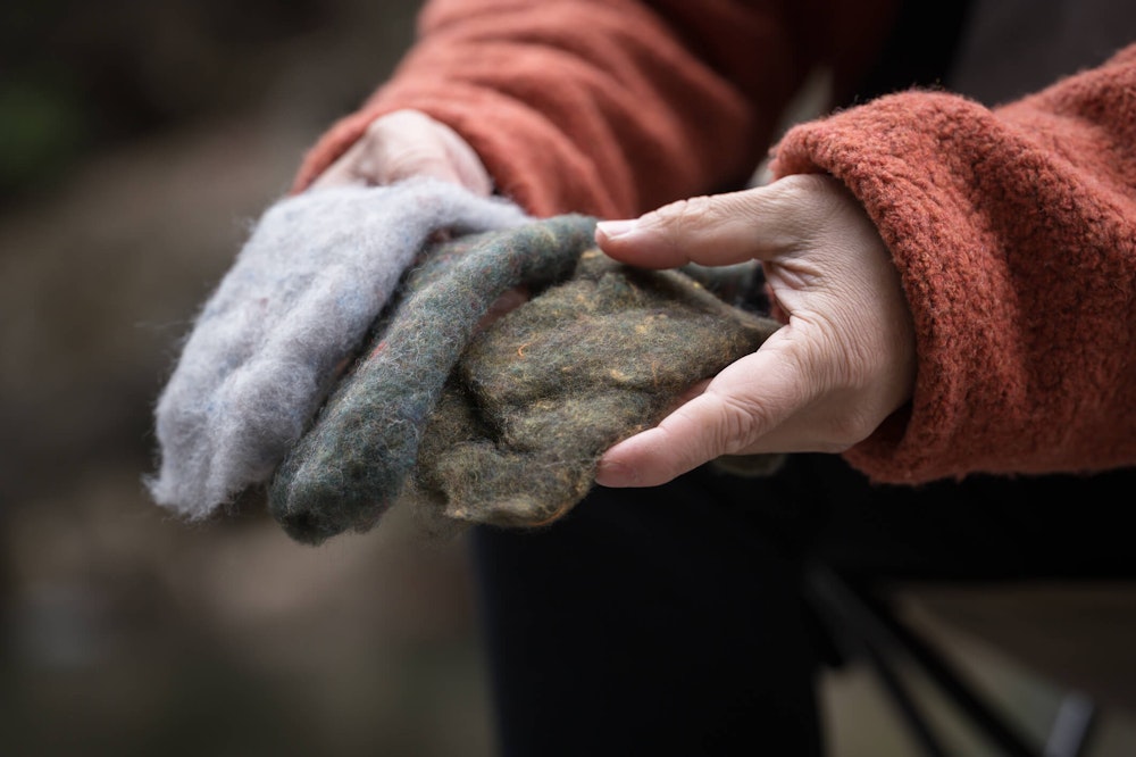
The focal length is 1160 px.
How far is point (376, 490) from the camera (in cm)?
35.1
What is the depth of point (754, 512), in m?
0.540
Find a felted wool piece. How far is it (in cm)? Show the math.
Location: (504, 383)
Edge pixels: (269, 499), (750, 271)
Size in pixels = sqrt((750 - 269)^2 + (499 - 271)^2) = 532 px
Actual size: about 17.1 cm
Distance from the camera = focal length * actual size / size in pixels = 1160 * 17.1 / 532 = 37.3 cm
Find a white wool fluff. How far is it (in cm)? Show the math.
Location: (293, 329)
Edge pixels: (150, 492), (423, 179)
Size in pixels = sqrt((423 - 150)^2 + (492 - 179)^2) = 415 px
Actual size: about 14.7 cm
Distance from the camera = focal length * actual size / size in pixels = 1160 * 14.7 / 415 = 41.1 cm
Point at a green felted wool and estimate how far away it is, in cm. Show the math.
Location: (571, 392)
Edge pixels: (411, 498), (715, 297)
Size in pixels = sqrt((715 - 411)^2 + (498 - 297)^2) = 364 px
Actual size: about 11.8 cm
Distance from the camera = focal length * actual size / size in pixels = 1160 * 11.8 / 364 = 37.6 cm
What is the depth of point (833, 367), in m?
0.372
